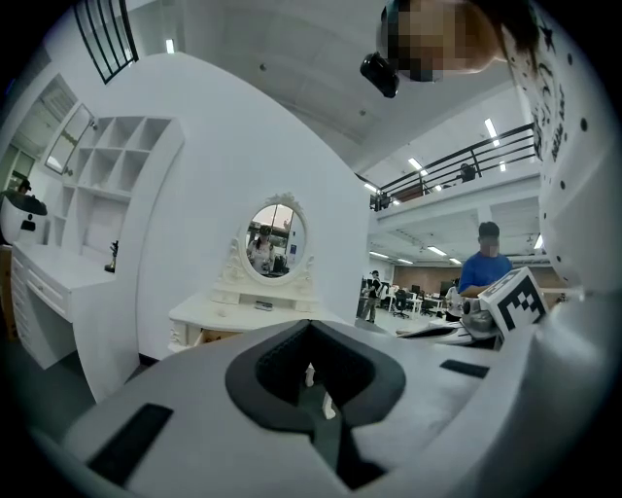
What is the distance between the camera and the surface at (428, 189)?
259.5cm.
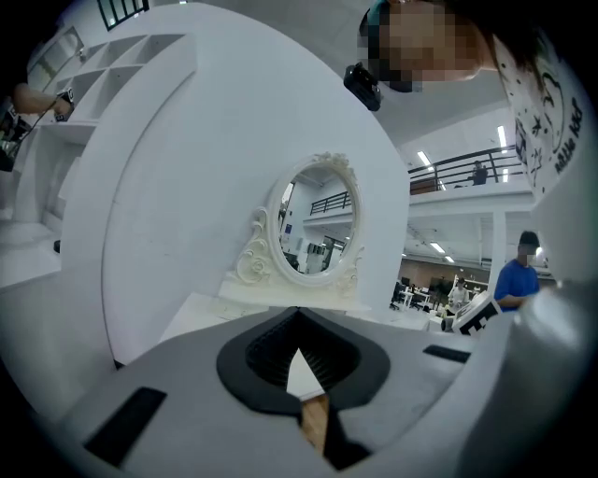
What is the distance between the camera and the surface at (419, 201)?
243.4cm.
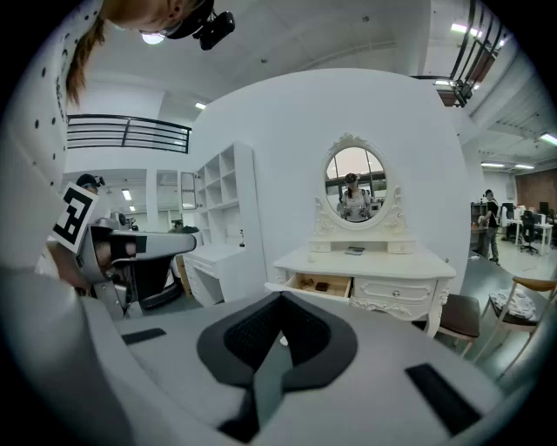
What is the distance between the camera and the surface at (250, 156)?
135.4cm.
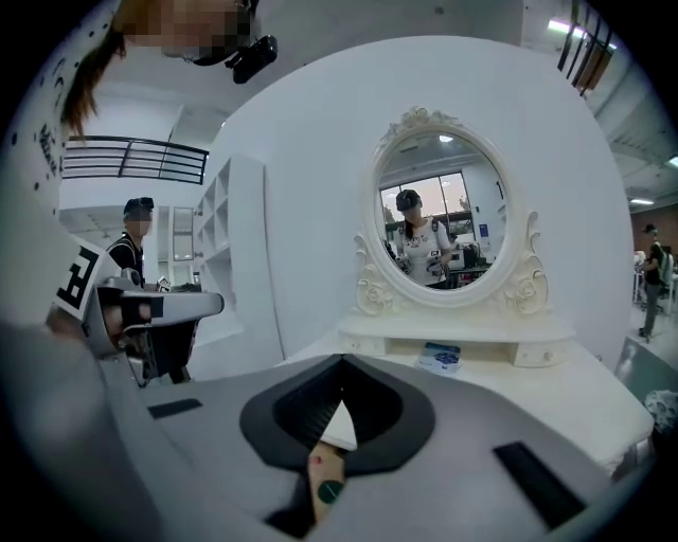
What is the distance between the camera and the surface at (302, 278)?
84.7cm.
